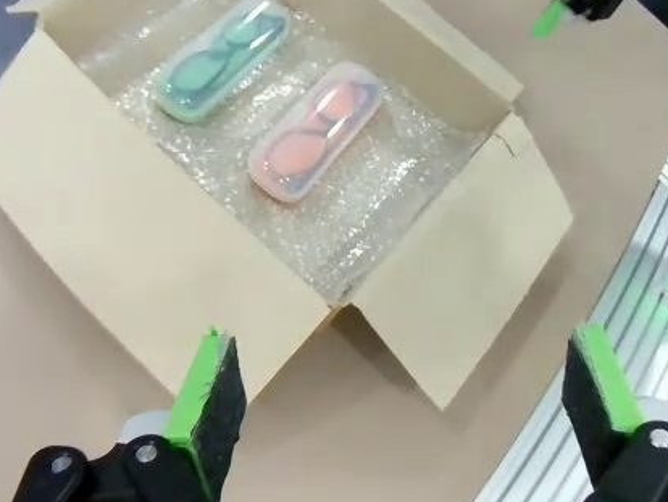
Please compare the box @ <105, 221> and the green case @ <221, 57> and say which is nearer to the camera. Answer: the box
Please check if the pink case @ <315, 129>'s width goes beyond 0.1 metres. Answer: no
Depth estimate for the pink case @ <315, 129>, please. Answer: 55.4 centimetres
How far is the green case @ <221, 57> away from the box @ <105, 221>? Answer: 20.3 centimetres
